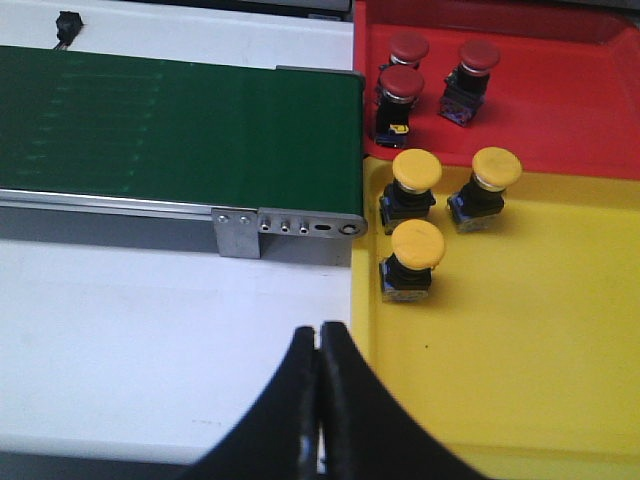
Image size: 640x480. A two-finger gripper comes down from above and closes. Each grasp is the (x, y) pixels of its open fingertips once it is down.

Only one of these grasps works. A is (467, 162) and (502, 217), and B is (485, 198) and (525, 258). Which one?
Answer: A

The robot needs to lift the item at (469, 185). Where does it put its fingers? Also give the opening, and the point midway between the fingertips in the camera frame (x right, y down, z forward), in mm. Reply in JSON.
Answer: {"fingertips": [[450, 172], [519, 205]], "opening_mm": 59, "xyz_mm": [137, -33, 405]}

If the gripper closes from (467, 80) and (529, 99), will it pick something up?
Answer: No

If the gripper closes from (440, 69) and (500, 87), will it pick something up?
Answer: Yes

